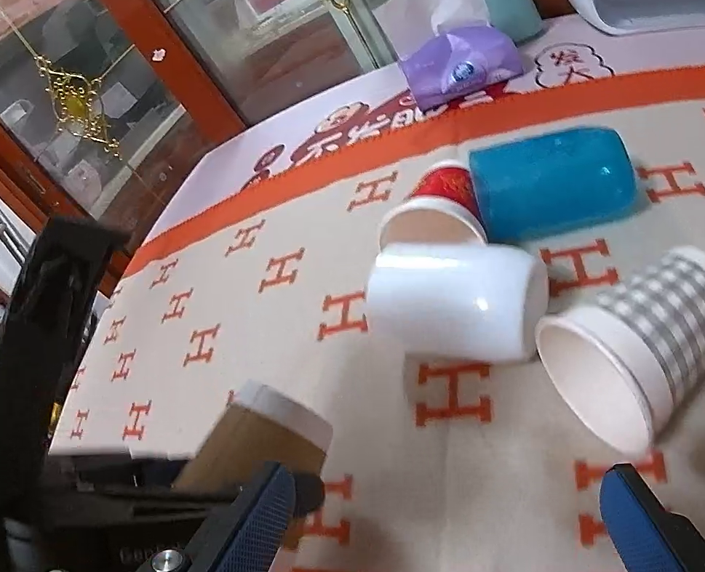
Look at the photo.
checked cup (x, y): (638, 343)
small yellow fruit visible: Nope
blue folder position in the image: Not in this picture
